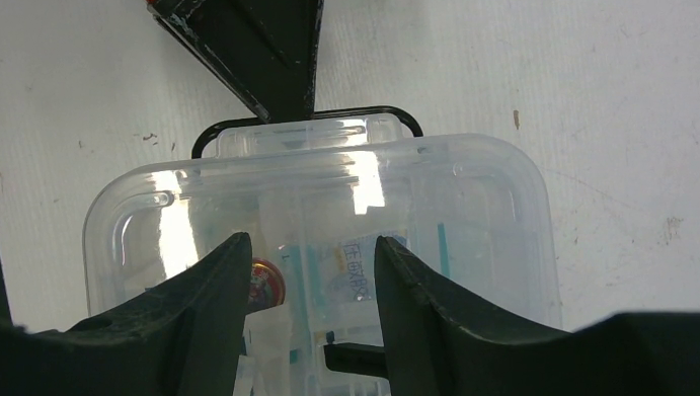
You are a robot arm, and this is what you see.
est. distance the point at <436, 124> to the point at <612, 170> (inches) = 4.8
the point at <677, 0> → the point at <73, 302> length (inches) = 17.4
depth to the point at <207, 385> (inches) = 3.5
